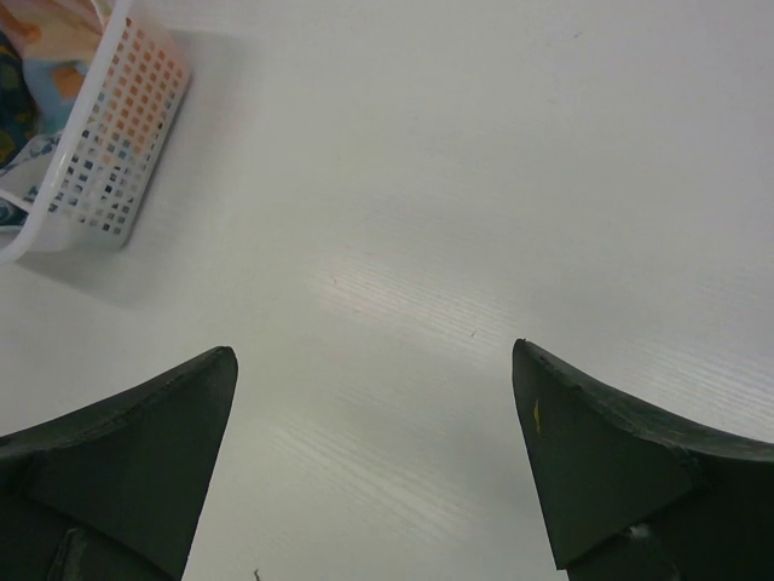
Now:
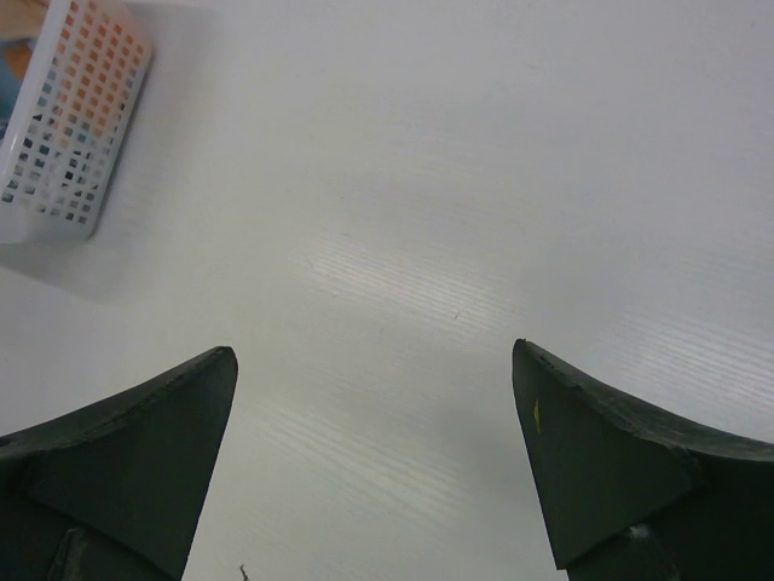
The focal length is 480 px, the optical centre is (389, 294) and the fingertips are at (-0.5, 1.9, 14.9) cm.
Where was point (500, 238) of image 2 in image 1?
[516, 261]
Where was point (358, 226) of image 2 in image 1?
[380, 245]
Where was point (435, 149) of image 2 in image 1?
[457, 174]
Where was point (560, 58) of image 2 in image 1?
[579, 93]
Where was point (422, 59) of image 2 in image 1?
[447, 90]
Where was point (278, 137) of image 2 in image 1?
[305, 158]
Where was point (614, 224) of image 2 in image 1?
[625, 250]
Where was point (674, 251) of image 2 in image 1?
[682, 277]
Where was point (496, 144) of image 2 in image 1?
[515, 172]
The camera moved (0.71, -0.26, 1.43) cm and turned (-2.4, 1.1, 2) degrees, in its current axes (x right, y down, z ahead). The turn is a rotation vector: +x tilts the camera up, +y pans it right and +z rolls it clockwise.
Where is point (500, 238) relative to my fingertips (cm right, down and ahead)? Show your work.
Same point in image 1: (516, 261)
Lens distortion: small
Corrected for the turn = (516, 261) rotated by (2.4, -1.1, -2) degrees = (505, 237)
Parallax in x = 505 - 500 = 5 px, too small to triangulate
Estimated depth ≈ 29.0 cm
Right of the camera = (x - centre x) × depth / focal length = (500 - 389) × 29.0 / 480 = 6.7 cm
Down from the camera = (y - centre y) × depth / focal length = (238 - 294) × 29.0 / 480 = -3.4 cm
From the fingertips = (right, down, depth) - fingertips = (6.7, -3.4, 29.0) - (-0.5, 1.9, 14.9) = (7.2, -5.3, 14.1) cm
Would the fingertips close on that exact spot? no
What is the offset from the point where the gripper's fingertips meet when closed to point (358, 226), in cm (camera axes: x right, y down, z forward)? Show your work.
Same point in image 1: (380, 245)
Lens distortion: small
Corrected for the turn = (380, 245) rotated by (2.4, -1.1, -2) degrees = (369, 225)
Parallax in x = 369 - 358 = 11 px
Pixels from centre = 369 - 389 = -20 px
Depth = (focal length × move right - pixels from centre × move ahead) / parallax = (480 × 0.71 - (-20) × 1.43) / 11 = (340.8 - (-28.6)) / 11 = 369.4 / 11 = 33.6 cm
Right of the camera = (x - centre x) × depth / focal length = (358 - 389) × 33.6 / 480 = -2.2 cm
Down from the camera = (y - centre y) × depth / focal length = (226 - 294) × 33.6 / 480 = -4.8 cm
From the fingertips = (right, down, depth) - fingertips = (-2.2, -4.8, 33.6) - (-0.5, 1.9, 14.9) = (-1.7, -6.7, 18.7) cm
Would the fingertips close on that exact spot? no
